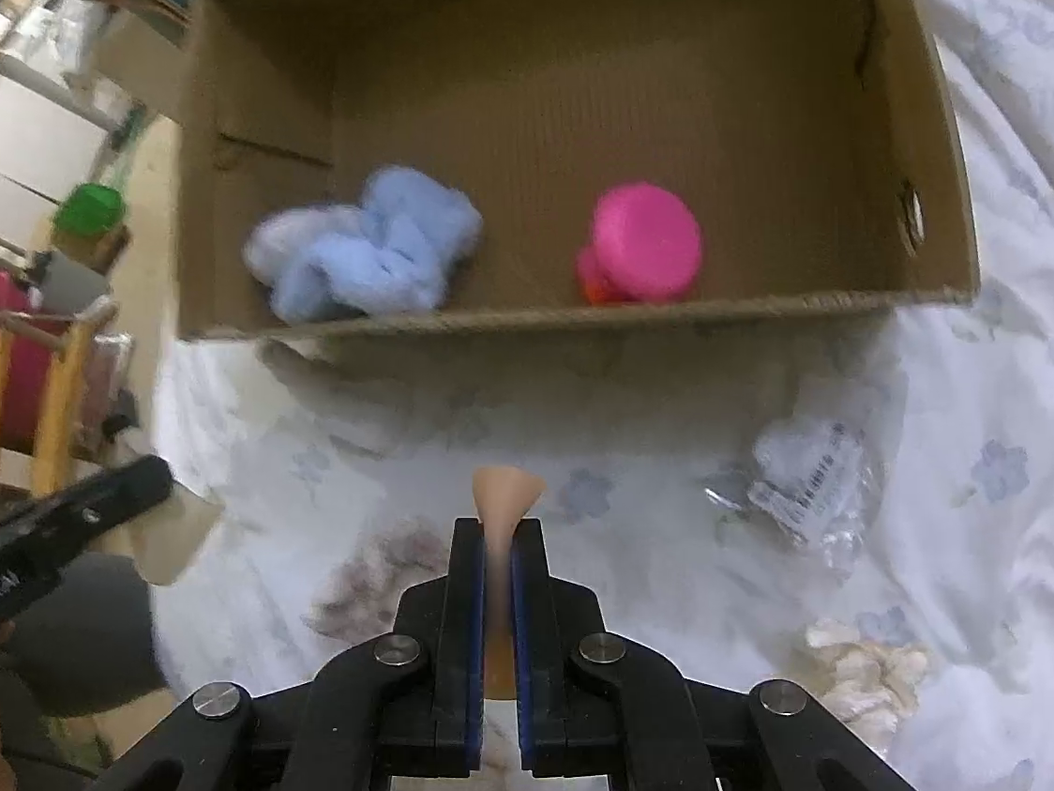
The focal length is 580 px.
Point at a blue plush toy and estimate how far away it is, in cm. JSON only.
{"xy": [322, 267], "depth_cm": 21.9}
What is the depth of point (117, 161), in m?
2.004
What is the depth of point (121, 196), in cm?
174.0
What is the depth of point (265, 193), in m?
0.263
